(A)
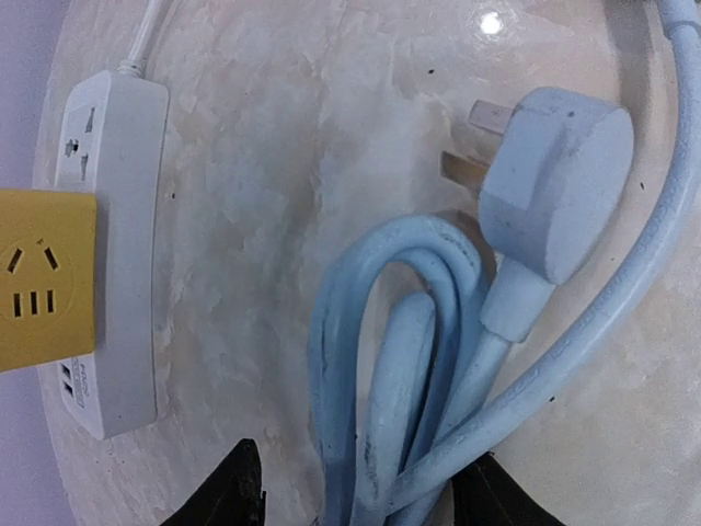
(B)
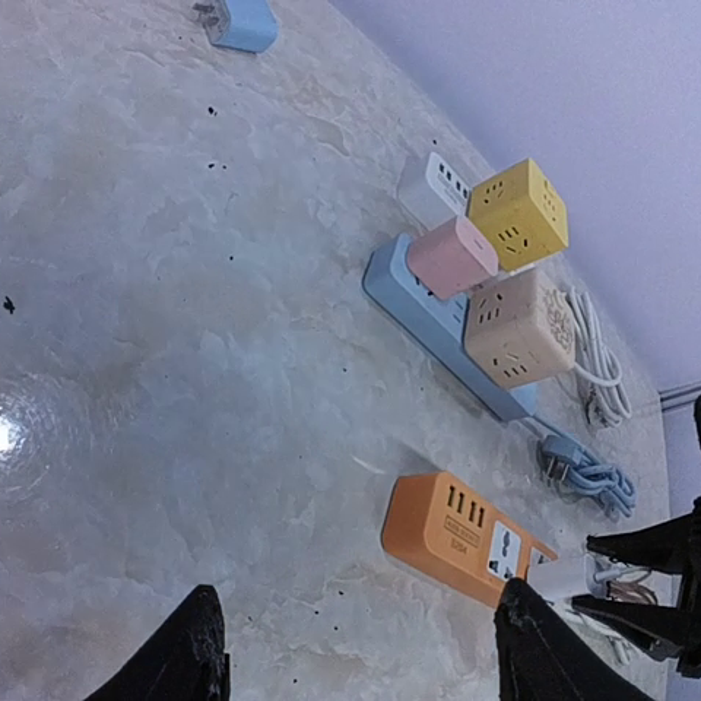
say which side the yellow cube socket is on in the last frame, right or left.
Right.
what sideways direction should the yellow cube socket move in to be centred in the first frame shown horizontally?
Right.
